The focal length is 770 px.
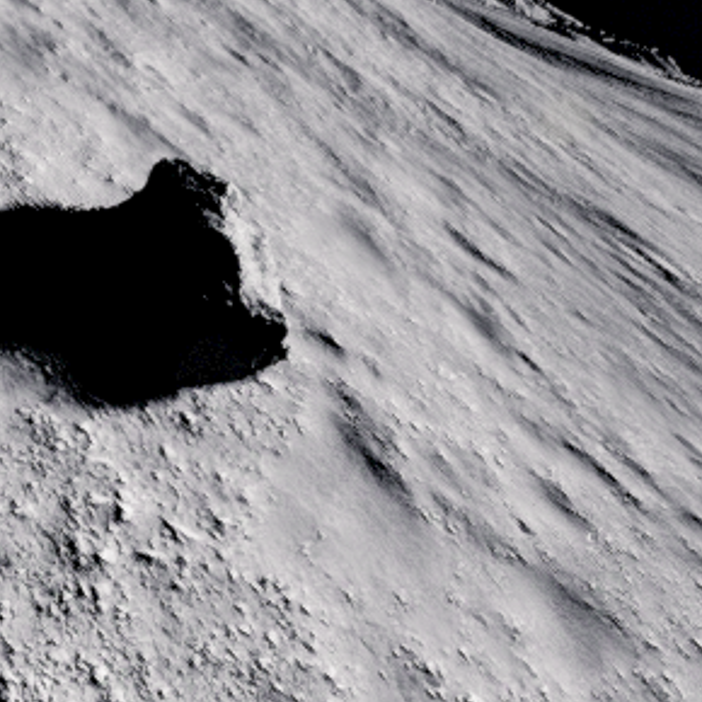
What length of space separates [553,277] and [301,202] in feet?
16.7

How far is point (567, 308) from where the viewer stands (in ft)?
36.7

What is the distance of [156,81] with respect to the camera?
936 centimetres

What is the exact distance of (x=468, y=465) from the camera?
20.7 feet

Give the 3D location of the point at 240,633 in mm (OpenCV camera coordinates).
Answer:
(-494, 1285, 3978)

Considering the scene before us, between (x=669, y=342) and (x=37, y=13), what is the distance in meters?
10.5

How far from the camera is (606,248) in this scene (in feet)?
53.6

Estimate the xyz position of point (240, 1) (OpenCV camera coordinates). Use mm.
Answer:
(-2425, -7822, 16455)

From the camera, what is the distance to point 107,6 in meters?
10.7

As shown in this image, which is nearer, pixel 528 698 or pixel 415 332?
pixel 528 698

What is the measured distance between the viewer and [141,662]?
11.8 feet

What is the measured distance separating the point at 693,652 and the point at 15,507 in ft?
15.7

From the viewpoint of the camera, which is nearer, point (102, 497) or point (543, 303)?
point (102, 497)

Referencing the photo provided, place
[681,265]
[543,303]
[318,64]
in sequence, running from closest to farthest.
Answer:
[543,303] → [318,64] → [681,265]

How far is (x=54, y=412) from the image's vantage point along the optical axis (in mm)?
4389

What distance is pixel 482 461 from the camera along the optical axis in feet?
21.3

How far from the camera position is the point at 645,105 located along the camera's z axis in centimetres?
6274

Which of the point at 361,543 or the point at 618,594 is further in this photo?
the point at 618,594

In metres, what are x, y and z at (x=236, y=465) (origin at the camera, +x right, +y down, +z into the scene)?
(-0.66, 0.64, 4.84)

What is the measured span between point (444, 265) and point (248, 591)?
6397 mm

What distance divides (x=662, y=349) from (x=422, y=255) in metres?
4.80

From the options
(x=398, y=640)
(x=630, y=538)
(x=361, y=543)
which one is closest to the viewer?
(x=398, y=640)

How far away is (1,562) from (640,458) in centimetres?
647
